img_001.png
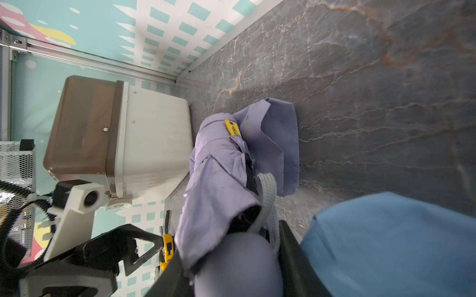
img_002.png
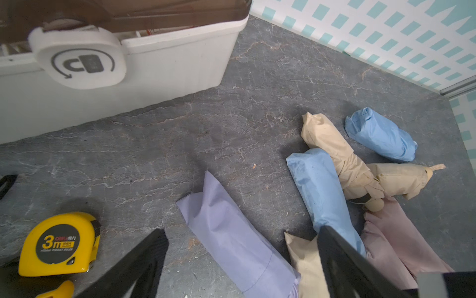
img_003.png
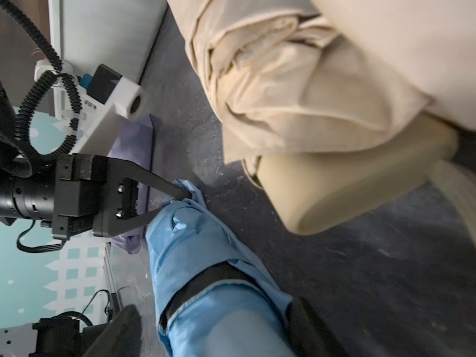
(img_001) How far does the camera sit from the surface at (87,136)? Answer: 10.5 inches
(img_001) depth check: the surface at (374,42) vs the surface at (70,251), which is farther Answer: the surface at (70,251)
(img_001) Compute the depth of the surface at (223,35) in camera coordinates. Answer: 12.6 inches
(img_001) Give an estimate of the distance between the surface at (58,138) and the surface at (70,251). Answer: 6.0 inches
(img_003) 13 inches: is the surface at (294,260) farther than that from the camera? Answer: no
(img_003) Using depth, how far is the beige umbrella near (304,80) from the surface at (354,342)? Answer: 4.0 inches
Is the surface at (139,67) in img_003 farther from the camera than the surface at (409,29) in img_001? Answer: yes
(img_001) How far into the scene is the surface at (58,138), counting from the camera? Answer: 9.8 inches
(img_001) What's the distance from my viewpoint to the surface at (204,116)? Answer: 13.0 inches
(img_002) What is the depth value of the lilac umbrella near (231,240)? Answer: 7.5 inches
